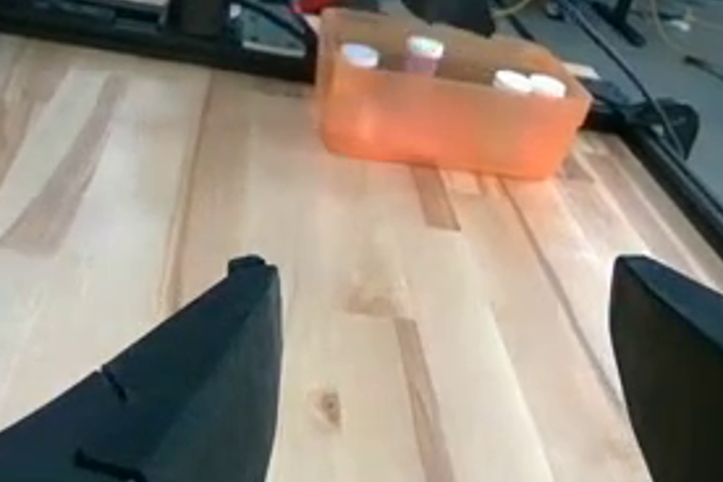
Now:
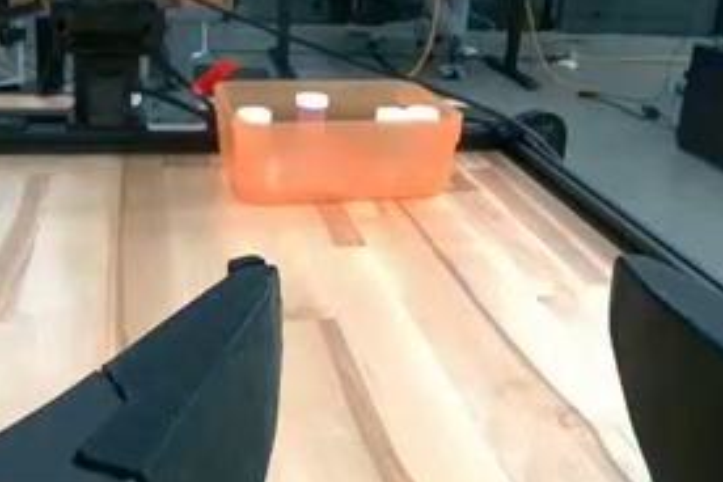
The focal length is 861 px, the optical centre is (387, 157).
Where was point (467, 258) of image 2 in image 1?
[570, 265]
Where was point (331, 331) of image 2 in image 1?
[408, 336]
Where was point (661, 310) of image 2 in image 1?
on the gripper
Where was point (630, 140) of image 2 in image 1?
out of view
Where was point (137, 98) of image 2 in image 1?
[236, 9]
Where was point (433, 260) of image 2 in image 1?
[532, 262]
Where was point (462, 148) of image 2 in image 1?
[581, 129]
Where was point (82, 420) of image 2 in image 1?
on the gripper
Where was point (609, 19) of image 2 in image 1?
out of view
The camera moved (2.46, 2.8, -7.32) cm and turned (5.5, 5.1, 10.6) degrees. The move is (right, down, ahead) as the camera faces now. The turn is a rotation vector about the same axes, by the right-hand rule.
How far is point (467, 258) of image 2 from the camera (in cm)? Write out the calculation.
Same point in image 1: (570, 265)
Lens distortion: small
Corrected for the turn = (570, 265) rotated by (-5.5, -5.1, -10.6) degrees = (518, 319)
Shift in y = 319 - 258 = 61 px
Pixels from centre = 319 - 157 = 162 px
Depth = (focal length · move down - pixels from centre · move ahead) / shift = (861 · 2.8 - 162 · (-7.32)) / 61 = (2410.8 - (-1185.84)) / 61 = 3596.64 / 61 = 59.0 cm
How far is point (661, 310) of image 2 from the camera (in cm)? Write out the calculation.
Same point in image 1: it moves with the camera, so can't triangulate
Depth ≈ 9.1 cm
